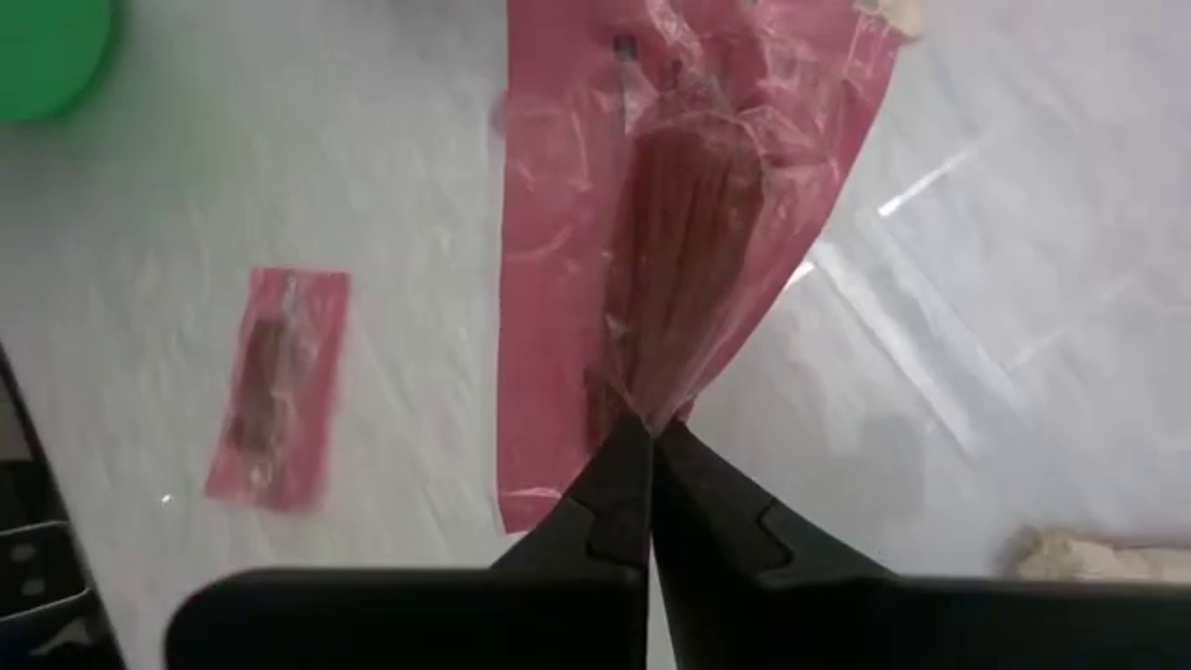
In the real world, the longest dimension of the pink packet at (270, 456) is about 4 inches.
